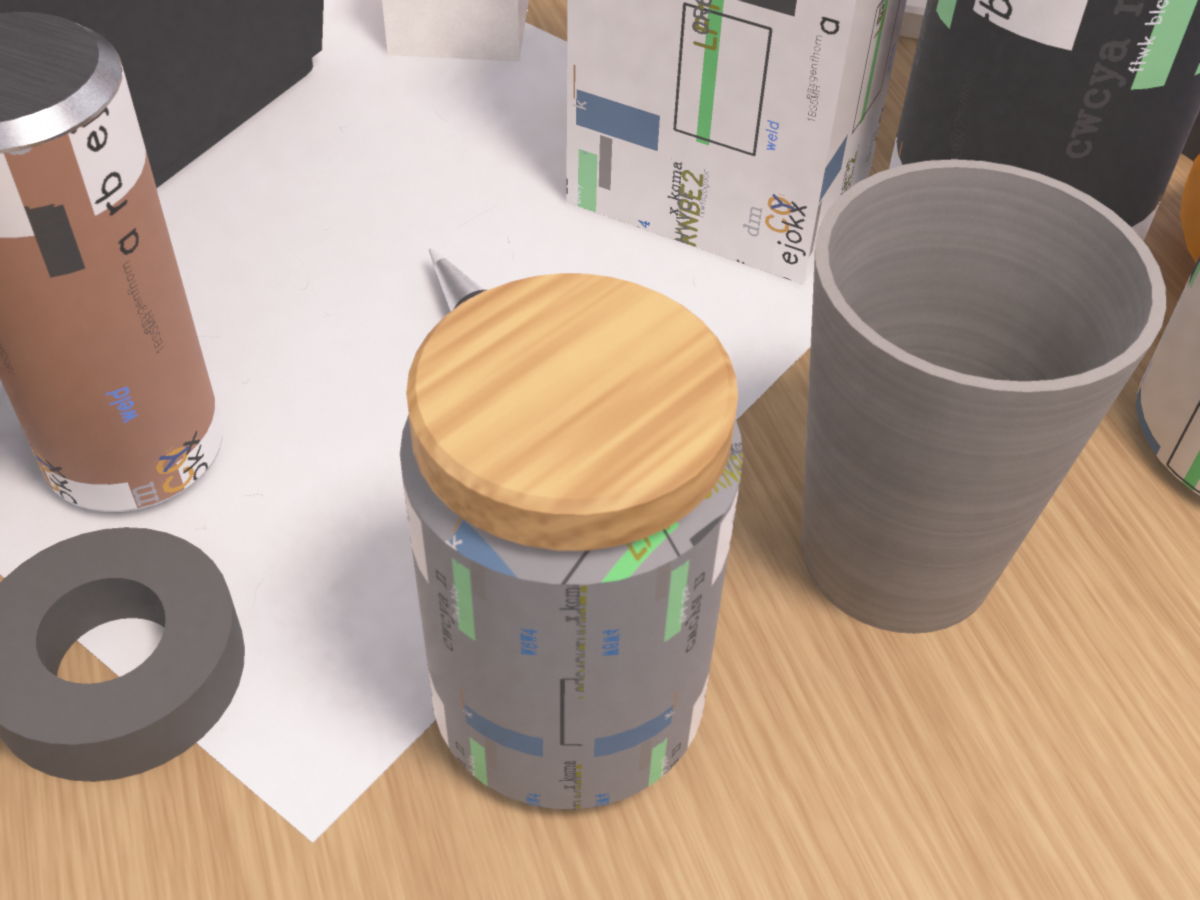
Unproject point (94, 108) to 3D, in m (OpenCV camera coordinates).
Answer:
(-0.113, -0.077, 0.303)

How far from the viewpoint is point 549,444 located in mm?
255

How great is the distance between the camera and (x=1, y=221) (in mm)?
307

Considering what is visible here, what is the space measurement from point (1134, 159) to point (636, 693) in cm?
23.0

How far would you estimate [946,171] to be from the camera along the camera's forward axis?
333 millimetres

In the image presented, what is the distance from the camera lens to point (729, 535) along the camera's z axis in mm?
286

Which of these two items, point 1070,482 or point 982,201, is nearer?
point 982,201

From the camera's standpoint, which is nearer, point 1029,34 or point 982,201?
point 982,201

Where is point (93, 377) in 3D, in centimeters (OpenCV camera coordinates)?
(-13.0, -1.9, 34.8)

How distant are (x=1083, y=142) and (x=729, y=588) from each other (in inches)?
6.52

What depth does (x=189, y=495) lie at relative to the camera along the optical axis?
0.398m

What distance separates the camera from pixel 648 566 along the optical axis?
26.0 centimetres

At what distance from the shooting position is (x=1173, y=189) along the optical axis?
0.505 metres

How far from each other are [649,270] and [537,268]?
3.9cm

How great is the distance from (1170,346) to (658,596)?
21.1 cm

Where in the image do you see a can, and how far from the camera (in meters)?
(92, 281), 0.327 meters

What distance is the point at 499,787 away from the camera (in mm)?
329

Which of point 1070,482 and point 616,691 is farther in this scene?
point 1070,482
